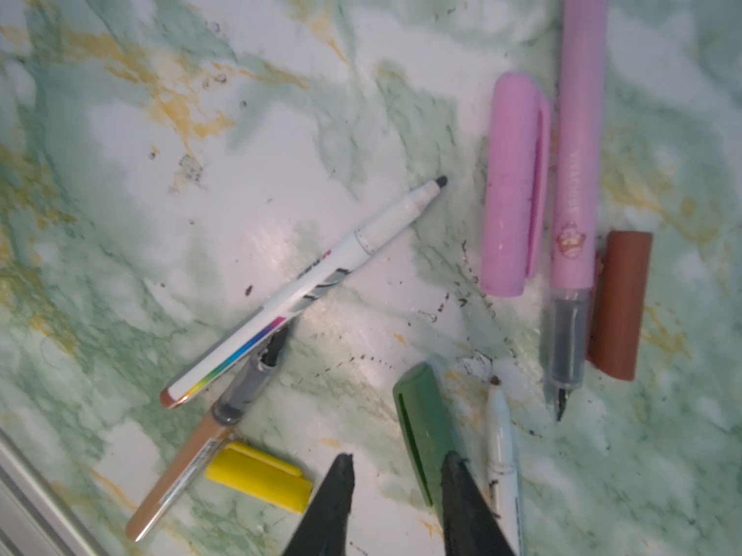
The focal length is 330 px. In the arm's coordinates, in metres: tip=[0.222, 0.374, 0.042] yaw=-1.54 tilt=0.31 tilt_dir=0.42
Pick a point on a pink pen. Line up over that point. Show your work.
Pink pen: pixel (588, 114)
Spot straight below the gripper: (399, 421)
Gap right in the picture ≈ 0.052 m
Gap up in the picture ≈ 0.093 m
Picture right, in the arm's axes = (cos(yaw), sin(yaw)) = (cos(-1.54), sin(-1.54)) = (0.031, -1.000)
Picture up, in the arm's axes = (-sin(yaw), cos(yaw)) = (1.000, 0.031)
Move = gap right × picture right + gap up × picture up = 0.052 × (0.031, -1.000) + 0.093 × (1.000, 0.031) = (0.095, -0.049) m
New position = tip + move = (0.222, 0.374) + (0.095, -0.049) = (0.317, 0.325) m
Distance to move = √(0.095² + (-0.049)²) = 0.107 m
Lined up to begin with (within 0.02 m)? 0.107 ≥ 0.02, so no
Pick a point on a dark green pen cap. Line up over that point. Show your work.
Dark green pen cap: pixel (425, 423)
Spot straight below the gripper: (399, 421)
Gap right in the picture ≈ 0.010 m
Gap up in the picture ≈ 0.004 m
Picture right, in the arm's axes = (cos(yaw), sin(yaw)) = (cos(-1.54), sin(-1.54)) = (0.031, -1.000)
Picture up, in the arm's axes = (-sin(yaw), cos(yaw)) = (1.000, 0.031)
Move = gap right × picture right + gap up × picture up = 0.010 × (0.031, -1.000) + 0.004 × (1.000, 0.031) = (0.004, -0.010) m
New position = tip + move = (0.222, 0.374) + (0.004, -0.010) = (0.226, 0.364) m
Distance to move = √(0.004² + (-0.010)²) = 0.011 m
Lined up to begin with (within 0.02 m)? 0.011 < 0.02, so yes
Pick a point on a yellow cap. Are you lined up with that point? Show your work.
Yellow cap: pixel (243, 468)
Spot straight below the gripper: (399, 421)
Gap right in the picture ≈ -0.062 m
Gap up in the picture ≈ -0.023 m
Picture right, in the arm's axes = (cos(yaw), sin(yaw)) = (cos(-1.54), sin(-1.54)) = (0.031, -1.000)
Picture up, in the arm's axes = (-sin(yaw), cos(yaw)) = (1.000, 0.031)
Move = gap right × picture right + gap up × picture up = -0.062 × (0.031, -1.000) + (-0.023) × (1.000, 0.031) = (-0.025, 0.061) m
New position = tip + move = (0.222, 0.374) + (-0.025, 0.061) = (0.197, 0.435) m
Distance to move = √((-0.025)² + 0.061²) = 0.066 m
Lined up (within 0.02 m)? 0.066 ≥ 0.02, so no
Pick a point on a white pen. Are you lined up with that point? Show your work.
White pen: pixel (354, 250)
Spot straight below the gripper: (399, 421)
Gap right in the picture ≈ -0.014 m
Gap up in the picture ≈ 0.058 m
Picture right, in the arm's axes = (cos(yaw), sin(yaw)) = (cos(-1.54), sin(-1.54)) = (0.031, -1.000)
Picture up, in the arm's axes = (-sin(yaw), cos(yaw)) = (1.000, 0.031)
Move = gap right × picture right + gap up × picture up = -0.014 × (0.031, -1.000) + 0.058 × (1.000, 0.031) = (0.058, 0.016) m
New position = tip + move = (0.222, 0.374) + (0.058, 0.016) = (0.280, 0.390) m
Distance to move = √(0.058² + 0.016²) = 0.060 m
Lined up (within 0.02 m)? 0.060 ≥ 0.02, so no
